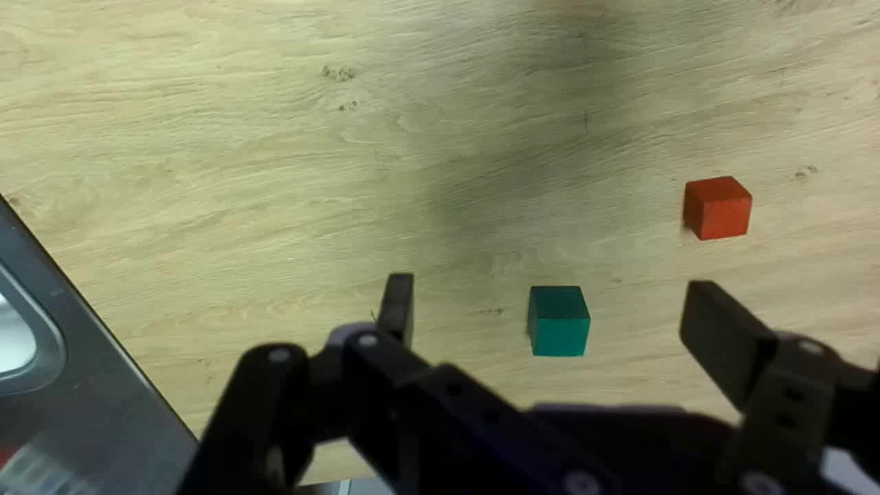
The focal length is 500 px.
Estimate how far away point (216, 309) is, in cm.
52.5
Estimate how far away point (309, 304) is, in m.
0.523
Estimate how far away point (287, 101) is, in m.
0.405
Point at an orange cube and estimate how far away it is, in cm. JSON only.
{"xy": [718, 207], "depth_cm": 41.2}
